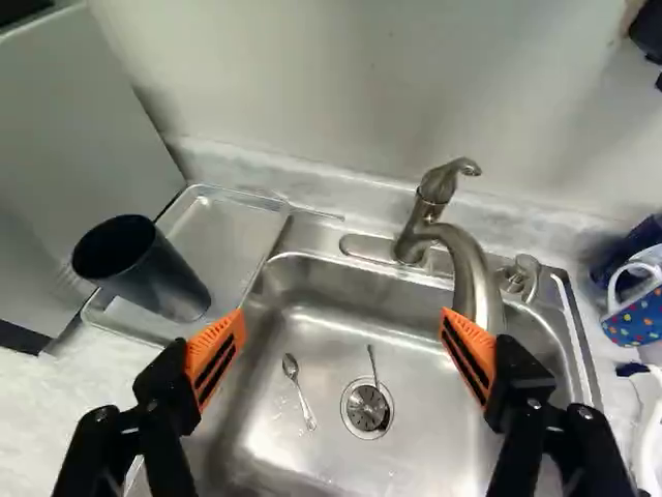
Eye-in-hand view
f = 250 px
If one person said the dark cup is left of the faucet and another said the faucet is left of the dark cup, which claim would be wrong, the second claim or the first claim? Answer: the second claim
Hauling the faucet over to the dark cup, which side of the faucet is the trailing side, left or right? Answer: right
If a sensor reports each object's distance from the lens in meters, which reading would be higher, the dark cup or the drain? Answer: the drain
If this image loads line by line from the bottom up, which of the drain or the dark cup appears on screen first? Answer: the drain
